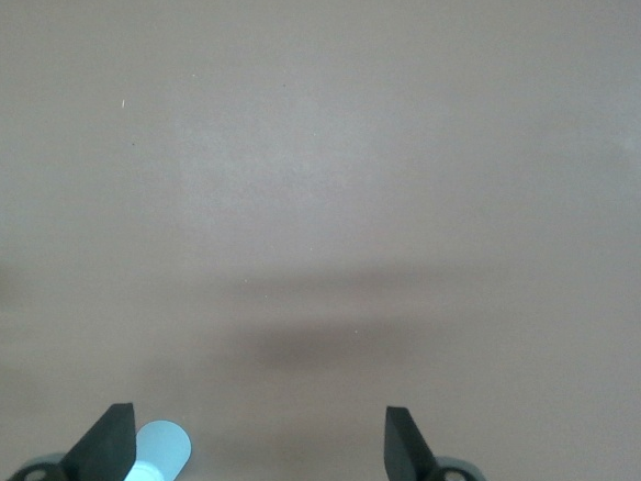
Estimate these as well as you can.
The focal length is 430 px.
Reaching the light blue cup means the fingers travel 5.7 inches to the left, 8.3 inches down and 13.2 inches forward.
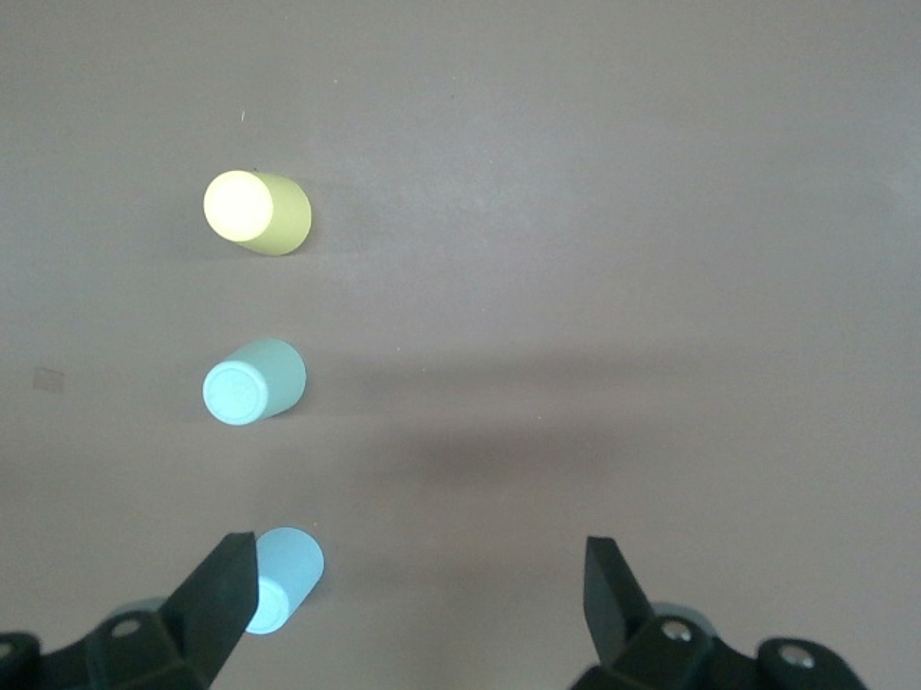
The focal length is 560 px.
Reaching the yellow cup seen at 256,209 means the fingers travel 6.0 inches to the left, 5.4 inches up and 11.9 inches forward.
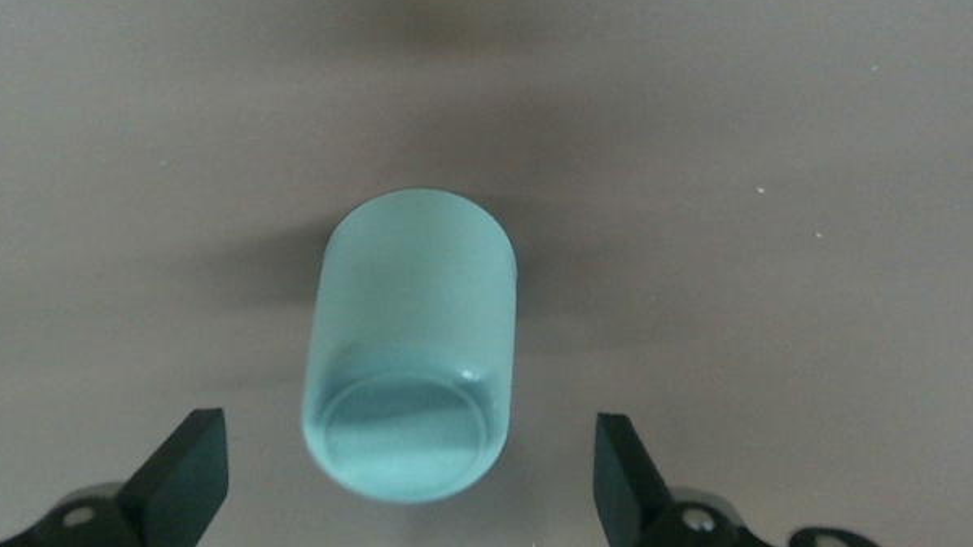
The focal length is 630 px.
Reaching the light blue cup seen at 410,358 means the fingers travel 0.1 inches to the left, 0.8 inches up and 0.2 inches back.
